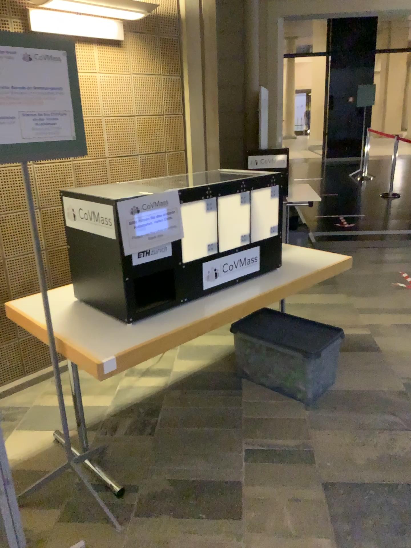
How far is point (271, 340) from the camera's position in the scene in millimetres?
2572

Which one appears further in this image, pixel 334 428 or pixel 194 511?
pixel 334 428

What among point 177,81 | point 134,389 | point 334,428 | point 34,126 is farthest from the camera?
point 177,81

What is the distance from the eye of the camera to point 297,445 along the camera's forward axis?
2.22 m

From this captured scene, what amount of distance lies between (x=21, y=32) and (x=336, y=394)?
2.39 metres

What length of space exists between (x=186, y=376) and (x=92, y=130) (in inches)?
64.6

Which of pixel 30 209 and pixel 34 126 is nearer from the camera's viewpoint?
pixel 34 126

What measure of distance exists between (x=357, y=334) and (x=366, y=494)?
1.56 m

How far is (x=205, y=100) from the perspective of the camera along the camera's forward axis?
346cm

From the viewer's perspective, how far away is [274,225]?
2396mm

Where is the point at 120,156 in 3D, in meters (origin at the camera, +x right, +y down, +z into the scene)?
(-0.56, -0.74, 3.01)

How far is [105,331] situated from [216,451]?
0.87 m

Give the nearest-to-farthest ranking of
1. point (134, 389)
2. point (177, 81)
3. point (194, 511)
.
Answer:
1. point (194, 511)
2. point (134, 389)
3. point (177, 81)

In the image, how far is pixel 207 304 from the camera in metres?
2.05

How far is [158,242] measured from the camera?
1869 mm

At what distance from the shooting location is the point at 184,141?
11.2ft

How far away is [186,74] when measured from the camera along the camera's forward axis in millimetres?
3305

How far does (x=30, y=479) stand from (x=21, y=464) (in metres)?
0.14

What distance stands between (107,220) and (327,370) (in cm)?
158

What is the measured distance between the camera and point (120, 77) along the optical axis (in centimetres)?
290

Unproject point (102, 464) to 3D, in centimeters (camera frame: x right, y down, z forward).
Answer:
(-47, 91, 212)

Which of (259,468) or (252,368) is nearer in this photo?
(259,468)

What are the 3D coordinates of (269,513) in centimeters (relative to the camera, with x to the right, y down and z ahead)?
(26, 99, 184)
